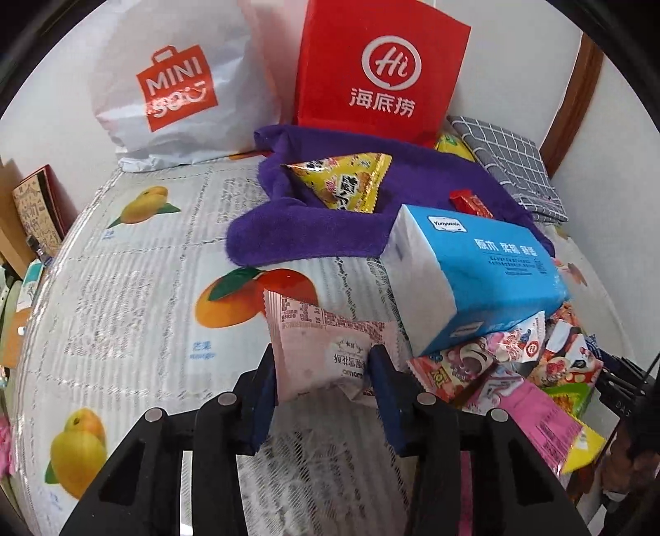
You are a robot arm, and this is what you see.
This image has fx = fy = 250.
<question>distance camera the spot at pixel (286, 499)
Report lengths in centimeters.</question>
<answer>The spot at pixel (286, 499) sits about 9.1 cm away.</answer>
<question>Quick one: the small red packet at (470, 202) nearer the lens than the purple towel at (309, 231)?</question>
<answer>no</answer>
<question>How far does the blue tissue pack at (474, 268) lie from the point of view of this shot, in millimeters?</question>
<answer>127 mm, roughly.</answer>
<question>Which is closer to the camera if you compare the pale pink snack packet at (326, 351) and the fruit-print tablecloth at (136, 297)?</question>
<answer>That's the pale pink snack packet.</answer>
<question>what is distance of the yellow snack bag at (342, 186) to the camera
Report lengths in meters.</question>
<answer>Somewhere near 0.201 m.</answer>
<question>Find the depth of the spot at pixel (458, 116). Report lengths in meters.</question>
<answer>Estimated at 0.363 m.</answer>
